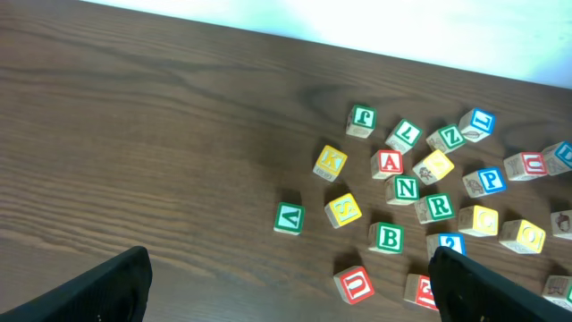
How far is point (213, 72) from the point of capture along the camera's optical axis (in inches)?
16.44

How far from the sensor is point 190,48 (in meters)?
0.428

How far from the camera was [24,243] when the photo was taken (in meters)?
0.328

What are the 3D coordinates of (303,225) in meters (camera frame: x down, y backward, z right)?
(0.079, -0.355, 0.018)

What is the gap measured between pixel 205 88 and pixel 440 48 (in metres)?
0.344

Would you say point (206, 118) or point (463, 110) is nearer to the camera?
point (206, 118)

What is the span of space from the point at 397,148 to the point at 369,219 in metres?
0.103

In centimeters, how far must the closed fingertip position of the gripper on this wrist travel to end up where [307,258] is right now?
26.3

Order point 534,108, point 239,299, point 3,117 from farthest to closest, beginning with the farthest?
point 534,108
point 3,117
point 239,299

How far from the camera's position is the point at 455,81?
441 millimetres

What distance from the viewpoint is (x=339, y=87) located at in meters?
0.423

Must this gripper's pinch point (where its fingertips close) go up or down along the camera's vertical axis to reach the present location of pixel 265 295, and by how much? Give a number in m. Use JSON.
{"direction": "down", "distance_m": 0.118}

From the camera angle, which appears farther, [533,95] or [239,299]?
[533,95]

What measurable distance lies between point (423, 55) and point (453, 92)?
0.239ft

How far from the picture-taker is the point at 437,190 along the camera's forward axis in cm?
38.2

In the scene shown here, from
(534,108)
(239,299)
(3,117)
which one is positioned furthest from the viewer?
(534,108)

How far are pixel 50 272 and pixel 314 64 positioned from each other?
42.0cm

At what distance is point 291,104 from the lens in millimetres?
409

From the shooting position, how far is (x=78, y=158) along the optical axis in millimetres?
364

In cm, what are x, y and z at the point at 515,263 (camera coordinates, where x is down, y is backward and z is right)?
(12.7, -35.8, 28.3)

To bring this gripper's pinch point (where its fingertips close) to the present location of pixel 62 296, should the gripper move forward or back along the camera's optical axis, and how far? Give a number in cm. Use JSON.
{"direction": "back", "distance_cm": 3.3}

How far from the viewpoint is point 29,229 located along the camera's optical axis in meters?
0.333

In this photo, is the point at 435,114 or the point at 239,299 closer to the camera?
the point at 239,299

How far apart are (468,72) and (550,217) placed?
23.4 centimetres

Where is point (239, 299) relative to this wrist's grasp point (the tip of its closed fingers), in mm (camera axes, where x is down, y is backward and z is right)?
(121, -230, -53)

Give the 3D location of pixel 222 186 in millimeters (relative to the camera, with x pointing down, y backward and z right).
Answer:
(32, -365, -83)

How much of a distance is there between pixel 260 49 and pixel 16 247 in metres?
0.392
